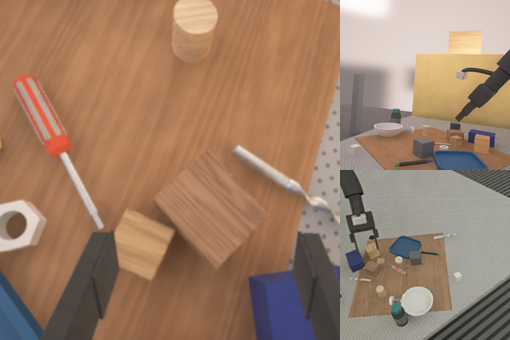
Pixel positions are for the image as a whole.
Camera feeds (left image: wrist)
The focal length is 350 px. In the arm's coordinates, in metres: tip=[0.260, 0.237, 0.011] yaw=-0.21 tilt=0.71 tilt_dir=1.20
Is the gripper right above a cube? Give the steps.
Cube: pixel (141, 243)
Spot straight below the gripper: (188, 246)
Gap right in the picture ~ -0.027 m
Gap up in the picture ~ 0.001 m
Picture right, in the arm's axes = (cos(yaw), sin(yaw)) = (cos(-0.21), sin(-0.21)) = (0.978, -0.208)
Picture up, in the arm's axes = (-sin(yaw), cos(yaw)) = (0.208, 0.978)
Move = gap right * picture right + gap up * picture up = -0.027 * (0.978, -0.208) + 0.001 * (0.208, 0.978) = (-0.026, 0.007) m
New position = tip + move = (0.260, 0.237) + (-0.026, 0.007) = (0.234, 0.244) m
Length of the move = sqrt((-0.026)**2 + 0.007**2) = 0.027 m
Lined up (within 0.02 m)? 0.027 >= 0.02, so no
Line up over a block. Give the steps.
Block: pixel (210, 208)
Spot straight below the gripper: (188, 246)
Gap right in the picture ~ 0.009 m
Gap up in the picture ~ 0.020 m
Picture right, in the arm's axes = (cos(yaw), sin(yaw)) = (cos(-0.21), sin(-0.21)) = (0.978, -0.208)
Picture up, in the arm's axes = (-sin(yaw), cos(yaw)) = (0.208, 0.978)
Move = gap right * picture right + gap up * picture up = 0.009 * (0.978, -0.208) + 0.020 * (0.208, 0.978) = (0.013, 0.018) m
New position = tip + move = (0.260, 0.237) + (0.013, 0.018) = (0.273, 0.255) m
Length of the move = sqrt(0.013**2 + 0.018**2) = 0.022 m
Lined up before moving (within 0.02 m)? 0.022 >= 0.02, so no
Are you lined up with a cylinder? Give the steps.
Cylinder: pixel (193, 28)
Spot straight below the gripper: (188, 246)
Gap right in the picture ~ -0.001 m
Gap up in the picture ~ 0.132 m
Picture right, in the arm's axes = (cos(yaw), sin(yaw)) = (cos(-0.21), sin(-0.21)) = (0.978, -0.208)
Picture up, in the arm's axes = (-sin(yaw), cos(yaw)) = (0.208, 0.978)
Move = gap right * picture right + gap up * picture up = -0.001 * (0.978, -0.208) + 0.132 * (0.208, 0.978) = (0.026, 0.129) m
New position = tip + move = (0.260, 0.237) + (0.026, 0.129) = (0.286, 0.366) m
Length of the move = sqrt(0.026**2 + 0.129**2) = 0.132 m
Lined up (within 0.02 m)? 0.132 >= 0.02, so no
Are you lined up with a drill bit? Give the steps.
Drill bit: pixel (289, 184)
Spot straight below the gripper: (188, 246)
Gap right in the picture ~ 0.067 m
Gap up in the picture ~ 0.040 m
Picture right, in the arm's axes = (cos(yaw), sin(yaw)) = (cos(-0.21), sin(-0.21)) = (0.978, -0.208)
Picture up, in the arm's axes = (-sin(yaw), cos(yaw)) = (0.208, 0.978)
Move = gap right * picture right + gap up * picture up = 0.067 * (0.978, -0.208) + 0.040 * (0.208, 0.978) = (0.074, 0.025) m
New position = tip + move = (0.260, 0.237) + (0.074, 0.025) = (0.334, 0.262) m
Length of the move = sqrt(0.074**2 + 0.025**2) = 0.078 m
Lined up (within 0.02 m)? 0.078 >= 0.02, so no
